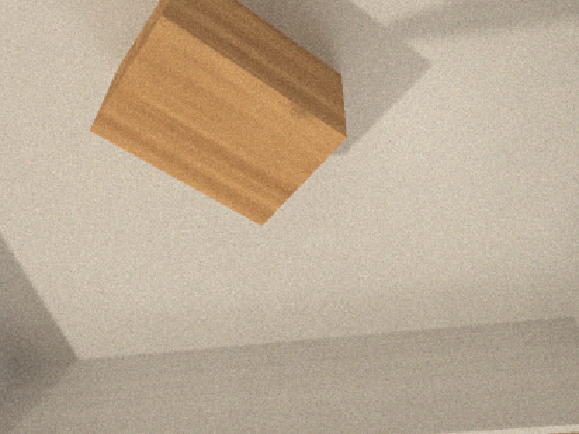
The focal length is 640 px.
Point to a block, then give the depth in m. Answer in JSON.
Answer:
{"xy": [224, 100], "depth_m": 0.144}

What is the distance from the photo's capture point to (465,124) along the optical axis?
0.182 meters

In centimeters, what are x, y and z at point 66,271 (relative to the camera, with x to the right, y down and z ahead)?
(-7.8, 1.9, 22.5)

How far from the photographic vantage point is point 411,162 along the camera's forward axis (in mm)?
191

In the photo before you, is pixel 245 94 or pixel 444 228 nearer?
pixel 245 94

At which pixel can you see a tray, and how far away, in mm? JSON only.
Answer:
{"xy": [359, 280], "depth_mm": 225}

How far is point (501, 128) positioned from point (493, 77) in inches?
0.66

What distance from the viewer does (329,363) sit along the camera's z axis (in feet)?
0.778

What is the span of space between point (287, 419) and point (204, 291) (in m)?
0.054

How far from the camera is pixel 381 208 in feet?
0.667

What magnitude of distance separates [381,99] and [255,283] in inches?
3.29

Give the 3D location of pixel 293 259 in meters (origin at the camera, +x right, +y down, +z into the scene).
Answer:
(0.001, 0.014, 0.219)

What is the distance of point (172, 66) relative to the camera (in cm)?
13.9

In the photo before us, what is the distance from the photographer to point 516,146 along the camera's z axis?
18.7 cm

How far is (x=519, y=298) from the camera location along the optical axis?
0.230 metres

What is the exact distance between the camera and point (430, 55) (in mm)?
169

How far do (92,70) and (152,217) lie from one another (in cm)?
5.3
